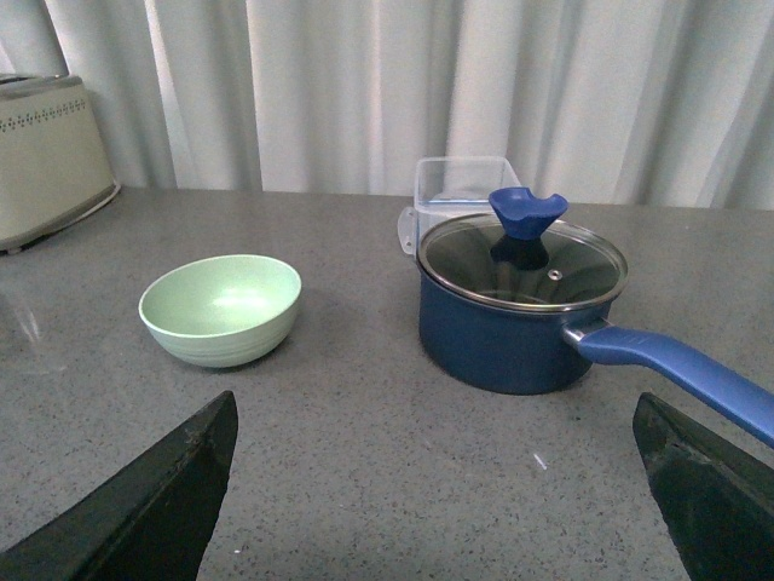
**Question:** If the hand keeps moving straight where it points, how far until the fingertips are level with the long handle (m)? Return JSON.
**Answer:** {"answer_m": 0.172}

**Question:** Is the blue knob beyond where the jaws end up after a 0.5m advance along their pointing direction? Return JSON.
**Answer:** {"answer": false}

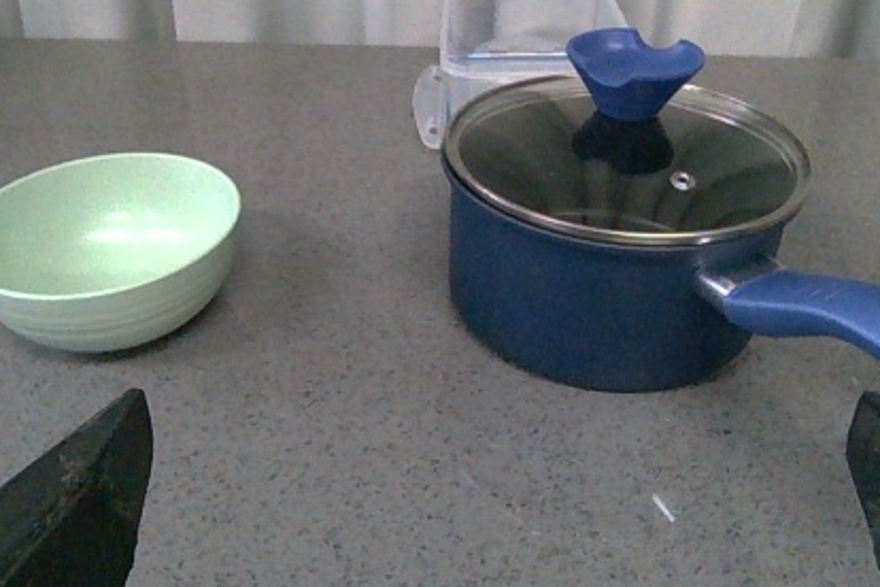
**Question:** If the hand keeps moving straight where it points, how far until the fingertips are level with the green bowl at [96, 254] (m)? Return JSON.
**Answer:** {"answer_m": 0.312}

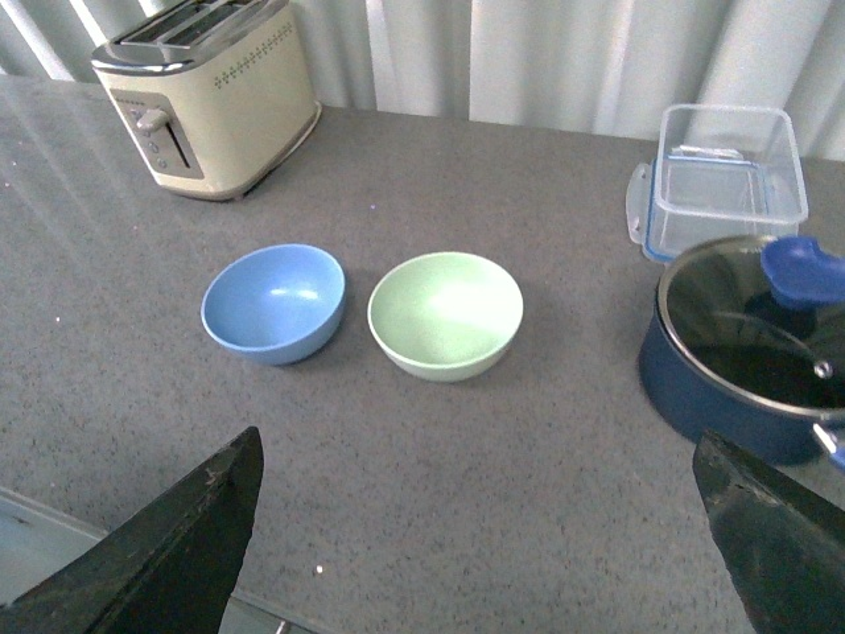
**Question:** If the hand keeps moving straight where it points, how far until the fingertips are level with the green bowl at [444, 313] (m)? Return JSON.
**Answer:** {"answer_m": 0.368}

